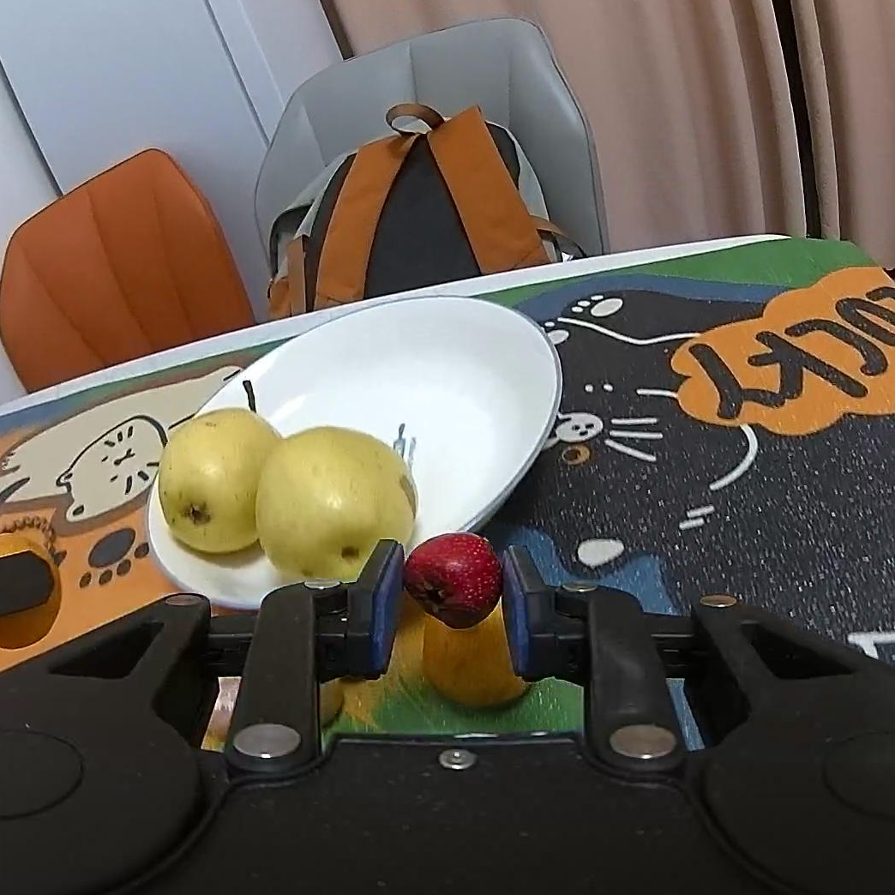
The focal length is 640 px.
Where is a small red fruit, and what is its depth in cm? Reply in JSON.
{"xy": [454, 570], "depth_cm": 12.2}
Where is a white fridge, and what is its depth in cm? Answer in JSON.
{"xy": [159, 13], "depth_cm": 84.9}
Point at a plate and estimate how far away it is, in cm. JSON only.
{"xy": [459, 381], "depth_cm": 32.3}
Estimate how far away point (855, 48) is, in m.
1.05
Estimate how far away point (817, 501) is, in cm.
21.4
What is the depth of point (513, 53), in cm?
67.2
